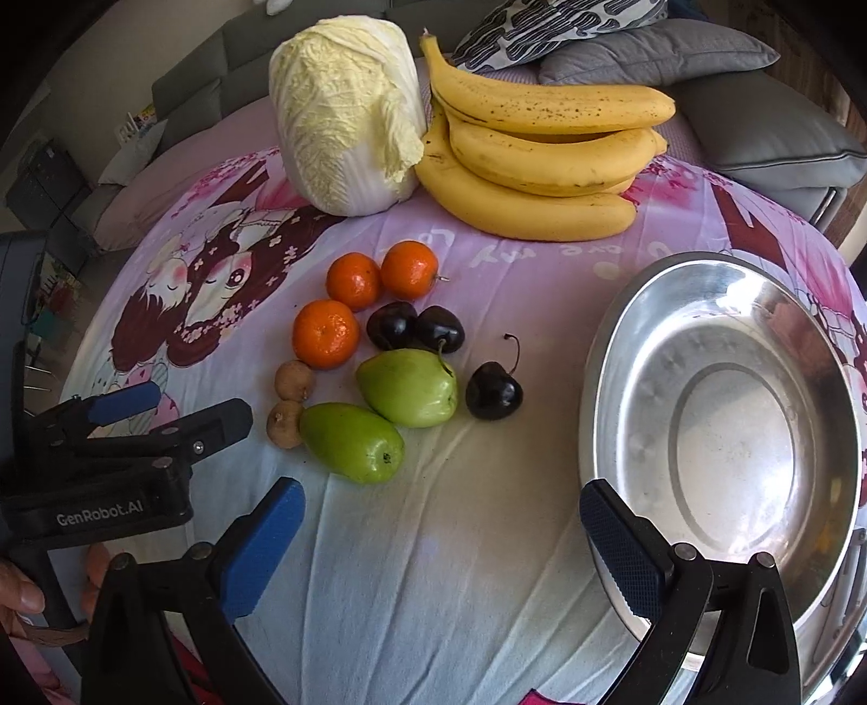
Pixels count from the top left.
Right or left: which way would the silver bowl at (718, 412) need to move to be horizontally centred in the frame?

left

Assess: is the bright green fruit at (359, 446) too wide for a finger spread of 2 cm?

yes

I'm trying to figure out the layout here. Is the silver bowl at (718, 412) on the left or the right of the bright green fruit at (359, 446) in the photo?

right

